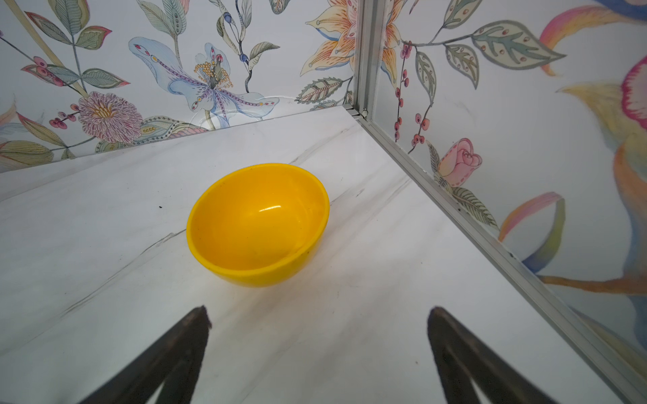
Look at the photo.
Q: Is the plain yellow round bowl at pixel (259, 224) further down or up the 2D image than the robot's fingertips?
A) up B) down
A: A
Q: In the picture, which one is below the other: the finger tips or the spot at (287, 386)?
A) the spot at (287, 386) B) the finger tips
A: A
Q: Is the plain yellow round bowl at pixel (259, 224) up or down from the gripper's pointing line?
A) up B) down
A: B
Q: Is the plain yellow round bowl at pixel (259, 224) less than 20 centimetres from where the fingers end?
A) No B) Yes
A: B
